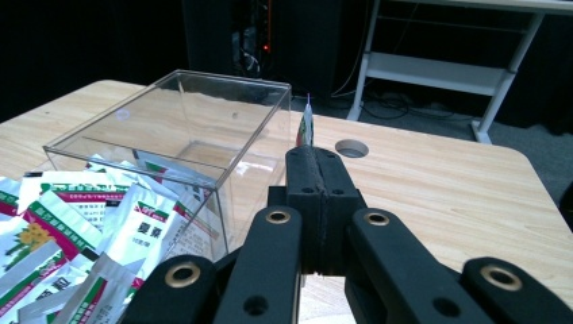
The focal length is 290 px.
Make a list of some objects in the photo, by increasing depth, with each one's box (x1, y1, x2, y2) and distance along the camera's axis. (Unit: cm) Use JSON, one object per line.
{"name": "clear acrylic box", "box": [43, 70, 292, 261], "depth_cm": 41.7}
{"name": "white metal desk", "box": [347, 0, 573, 144], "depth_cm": 156.1}

